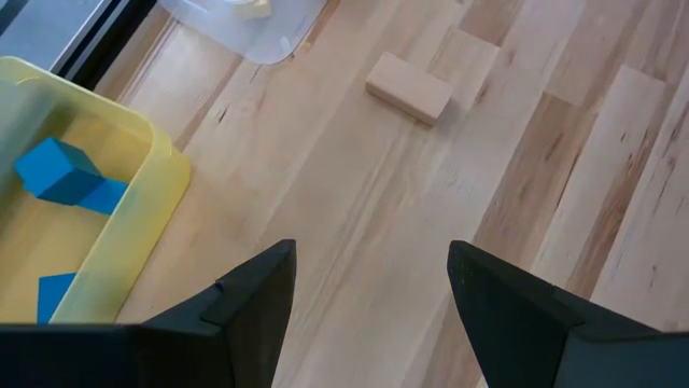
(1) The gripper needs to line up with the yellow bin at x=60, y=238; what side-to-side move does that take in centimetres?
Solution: The off-center distance of the yellow bin at x=60, y=238 from the gripper centerline is 22.3cm to the left.
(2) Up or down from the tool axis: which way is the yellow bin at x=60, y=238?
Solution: To aim directly at the yellow bin at x=60, y=238, the end effector must shift, in its own frame, down.
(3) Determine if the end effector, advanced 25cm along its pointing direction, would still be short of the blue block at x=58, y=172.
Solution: No.
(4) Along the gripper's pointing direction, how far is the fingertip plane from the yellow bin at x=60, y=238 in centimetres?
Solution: In the gripper's forward direction, the gap from the tips to the yellow bin at x=60, y=238 measures 13.3cm.
